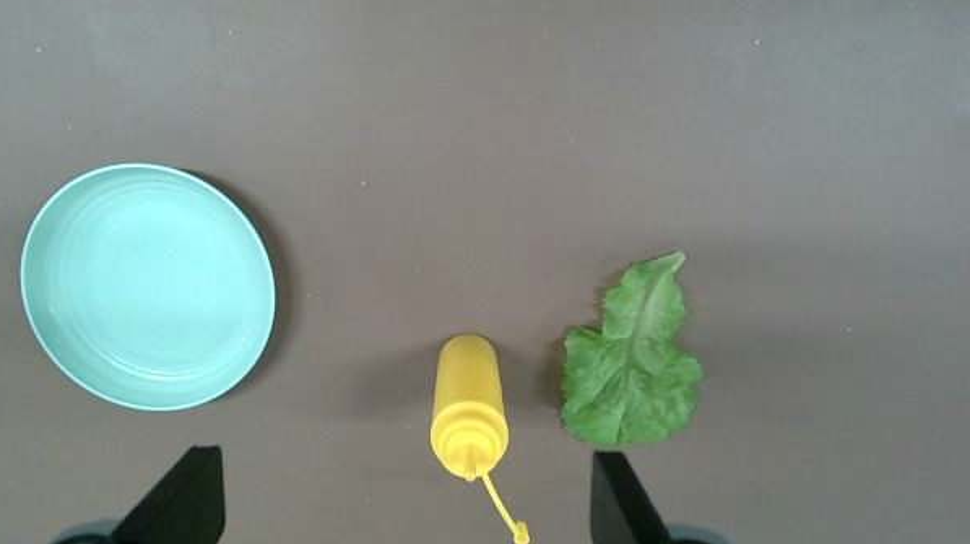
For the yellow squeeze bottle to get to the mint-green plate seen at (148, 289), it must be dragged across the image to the left.
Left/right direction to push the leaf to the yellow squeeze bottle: left.
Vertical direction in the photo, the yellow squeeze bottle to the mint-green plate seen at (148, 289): up.
